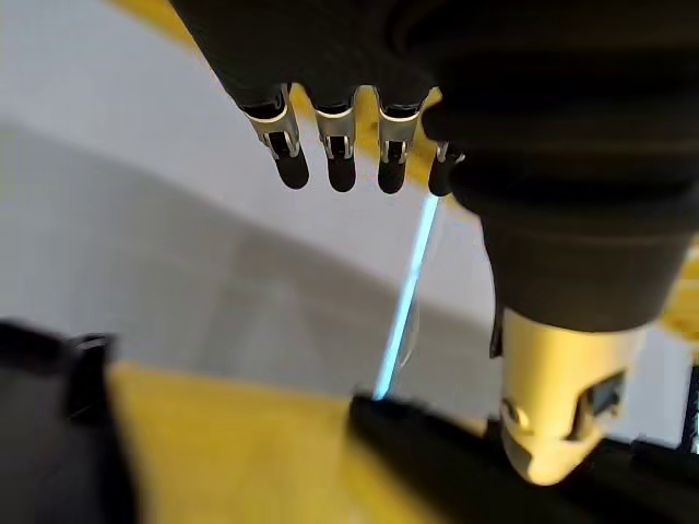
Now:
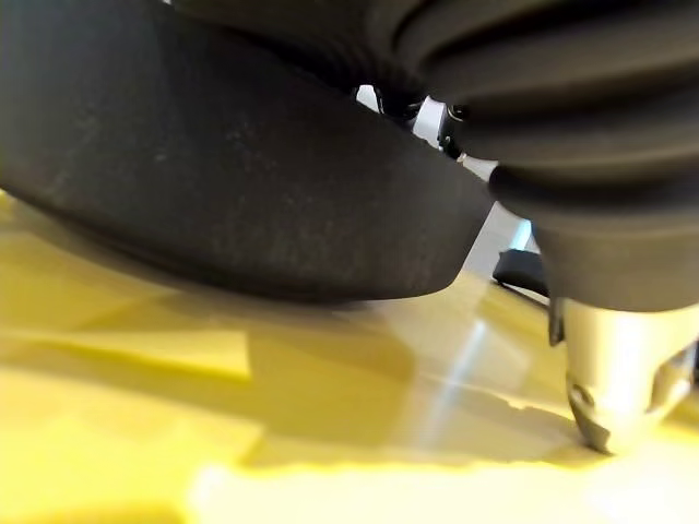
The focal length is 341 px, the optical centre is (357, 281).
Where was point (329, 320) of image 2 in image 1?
out of view
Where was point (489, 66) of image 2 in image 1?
on the gripper
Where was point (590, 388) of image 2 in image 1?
on the gripper
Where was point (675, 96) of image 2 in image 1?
on the gripper
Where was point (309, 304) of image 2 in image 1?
out of view
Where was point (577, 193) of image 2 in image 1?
on the gripper
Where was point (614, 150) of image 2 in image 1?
on the gripper
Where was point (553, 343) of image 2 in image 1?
on the gripper
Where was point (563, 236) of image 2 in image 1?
on the gripper
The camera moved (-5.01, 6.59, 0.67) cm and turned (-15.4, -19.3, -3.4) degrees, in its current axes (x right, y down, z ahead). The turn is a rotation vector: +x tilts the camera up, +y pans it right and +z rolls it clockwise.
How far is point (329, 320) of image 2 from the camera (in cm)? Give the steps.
In image 1: out of view, so can't triangulate
Estimated depth ≈ 12.2 cm
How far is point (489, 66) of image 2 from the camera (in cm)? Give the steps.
In image 1: it moves with the camera, so can't triangulate
Estimated depth ≈ 5.2 cm
